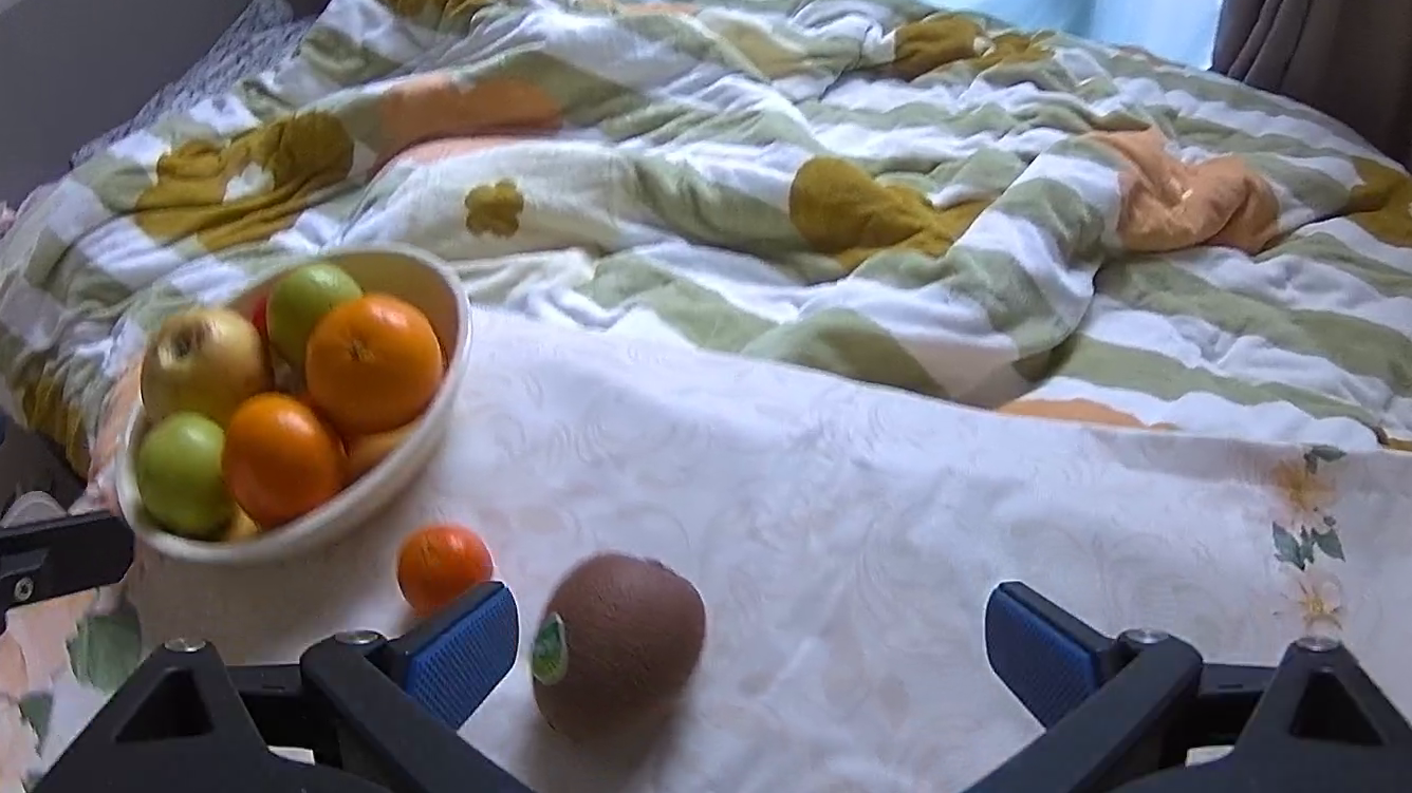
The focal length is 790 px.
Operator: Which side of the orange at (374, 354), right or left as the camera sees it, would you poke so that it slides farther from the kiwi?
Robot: Right.
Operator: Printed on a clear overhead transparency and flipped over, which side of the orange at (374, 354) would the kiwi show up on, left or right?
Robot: Left.
